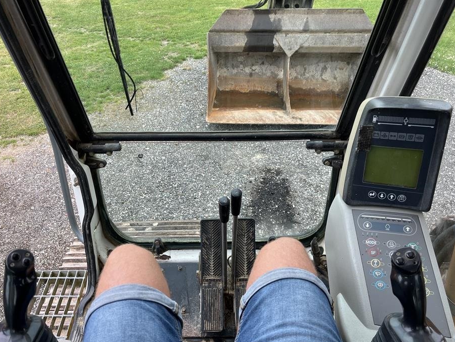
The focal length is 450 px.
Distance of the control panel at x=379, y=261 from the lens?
approx. 87 cm

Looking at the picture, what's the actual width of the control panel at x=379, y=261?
approx. 13 cm

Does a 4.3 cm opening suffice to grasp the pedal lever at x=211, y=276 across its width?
nope

